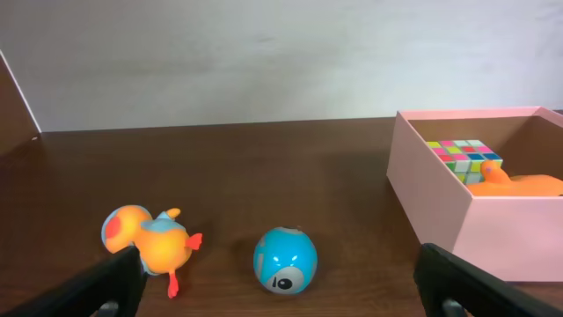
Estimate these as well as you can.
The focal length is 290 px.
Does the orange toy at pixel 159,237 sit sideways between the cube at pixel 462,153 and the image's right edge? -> No.
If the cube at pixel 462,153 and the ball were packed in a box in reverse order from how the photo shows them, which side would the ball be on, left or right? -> Right.
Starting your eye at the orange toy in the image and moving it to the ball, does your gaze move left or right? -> Right.
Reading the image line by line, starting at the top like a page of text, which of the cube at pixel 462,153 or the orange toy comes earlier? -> The cube.
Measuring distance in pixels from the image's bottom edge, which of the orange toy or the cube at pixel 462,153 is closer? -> The orange toy.
